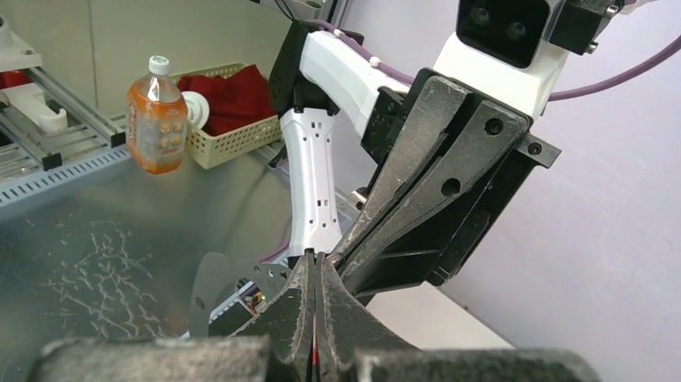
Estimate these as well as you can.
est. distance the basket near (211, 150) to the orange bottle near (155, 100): 141 mm
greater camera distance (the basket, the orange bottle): The basket
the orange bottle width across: 96 mm
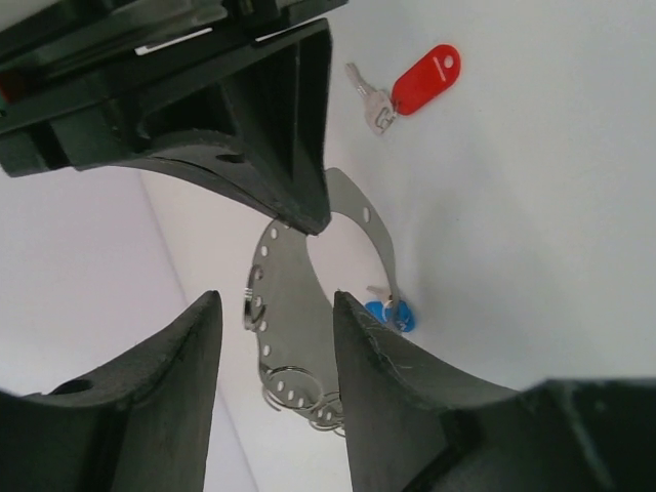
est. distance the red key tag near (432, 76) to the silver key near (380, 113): 43 mm
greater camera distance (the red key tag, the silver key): The silver key
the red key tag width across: 22 mm
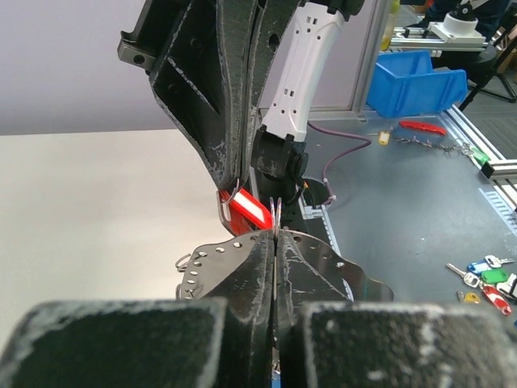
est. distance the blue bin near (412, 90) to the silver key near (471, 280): 486 mm
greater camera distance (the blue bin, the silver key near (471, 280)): The blue bin
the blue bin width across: 239 mm
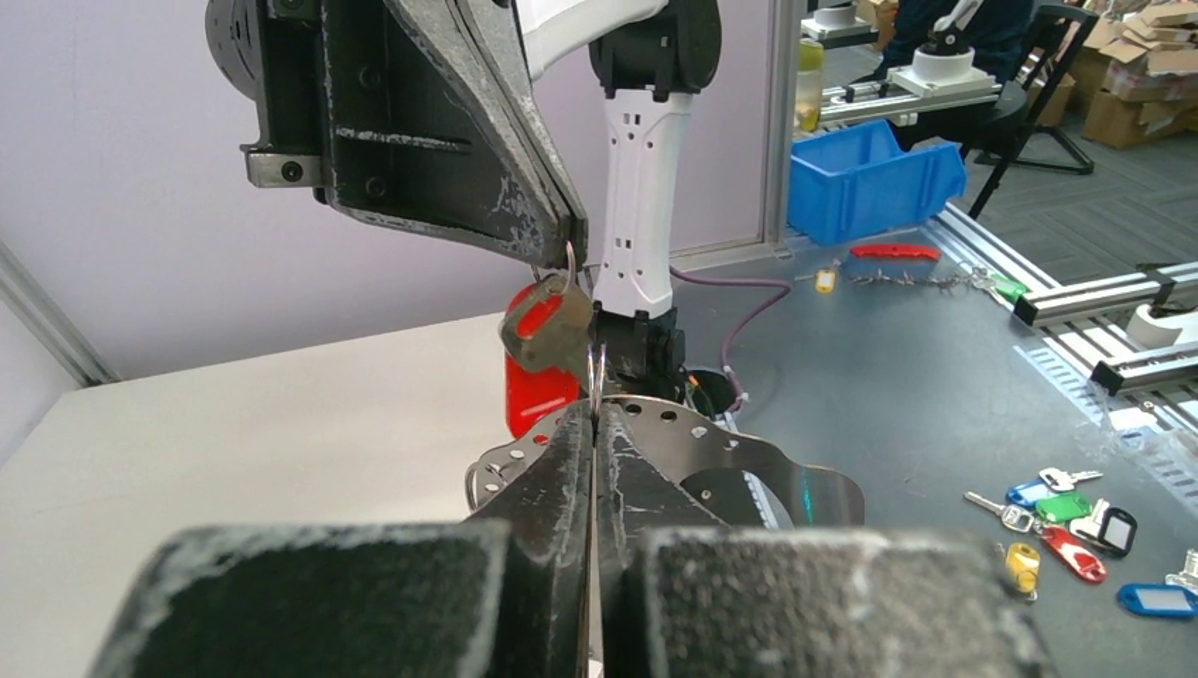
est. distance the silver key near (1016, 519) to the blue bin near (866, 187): 485 mm
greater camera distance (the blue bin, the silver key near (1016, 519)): The blue bin
